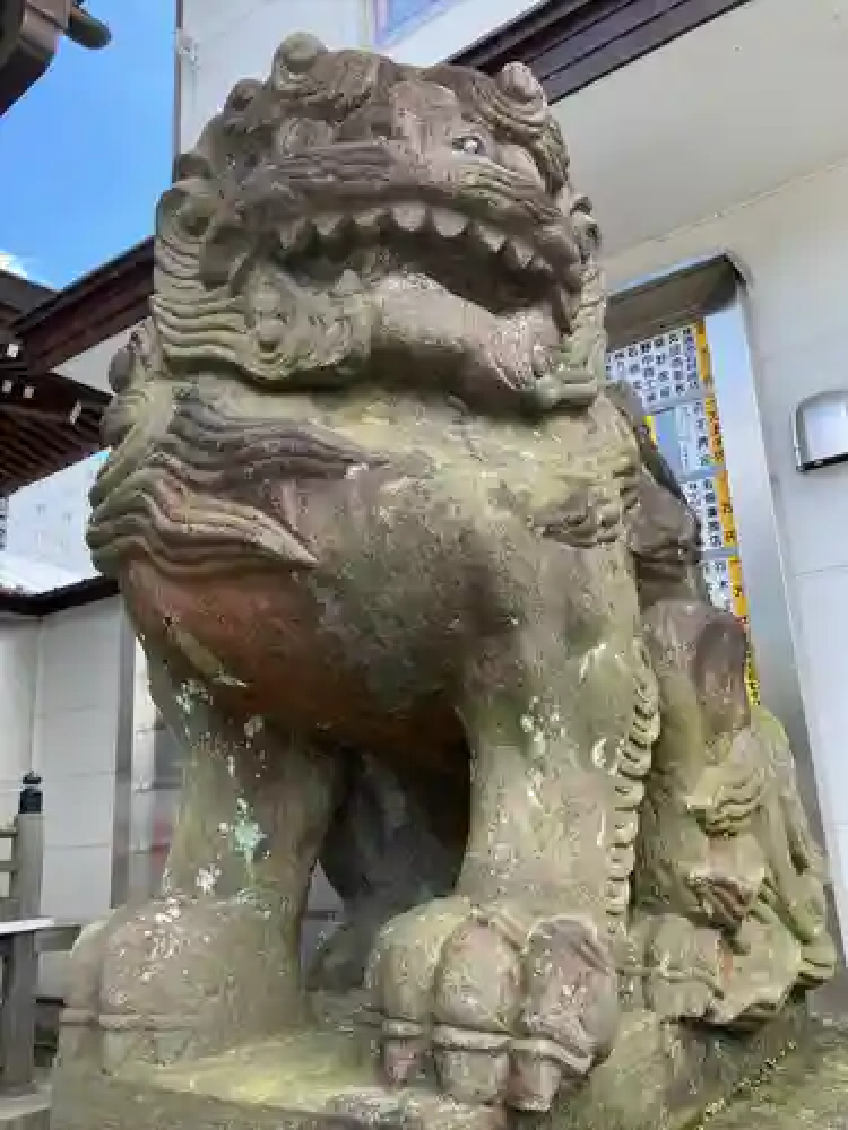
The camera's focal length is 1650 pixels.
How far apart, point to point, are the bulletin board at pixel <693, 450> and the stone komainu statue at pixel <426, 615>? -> Close to 1.50 m.
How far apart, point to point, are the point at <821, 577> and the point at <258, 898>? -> Close to 1.38 m.
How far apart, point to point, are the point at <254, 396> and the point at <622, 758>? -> Close to 0.47 m.
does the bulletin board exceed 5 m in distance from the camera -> no
